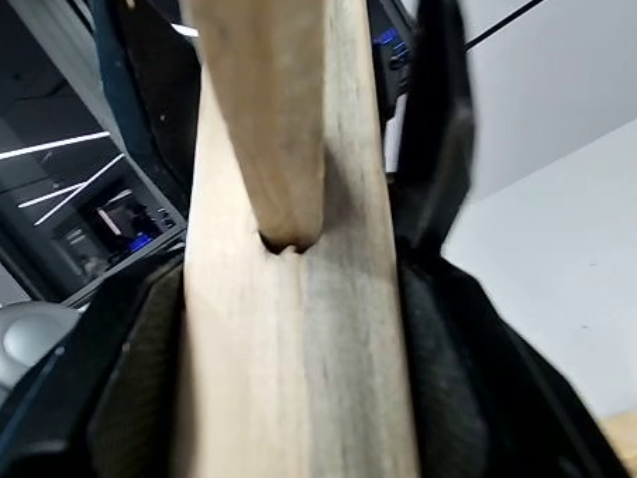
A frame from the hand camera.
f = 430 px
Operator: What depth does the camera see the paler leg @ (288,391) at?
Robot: Maybe 6.6 centimeters.
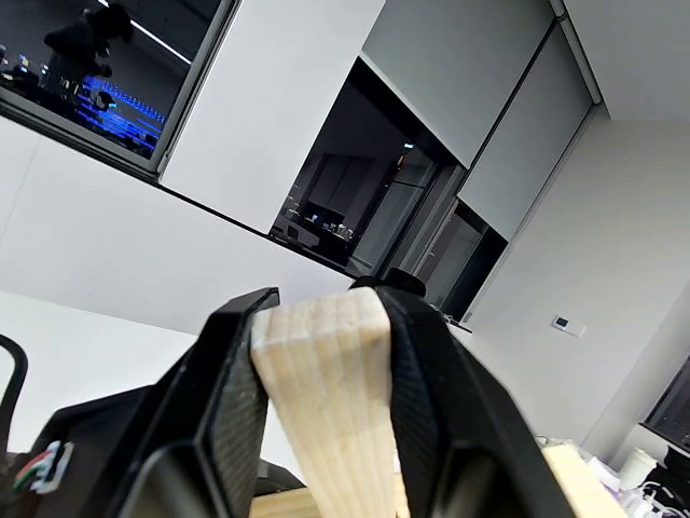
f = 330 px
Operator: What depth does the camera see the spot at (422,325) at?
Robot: Maybe 6.9 centimeters.
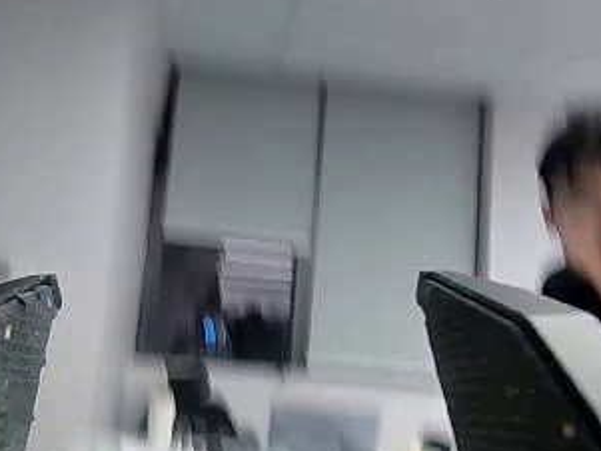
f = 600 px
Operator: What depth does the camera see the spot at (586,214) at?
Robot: Maybe 95.2 centimeters.
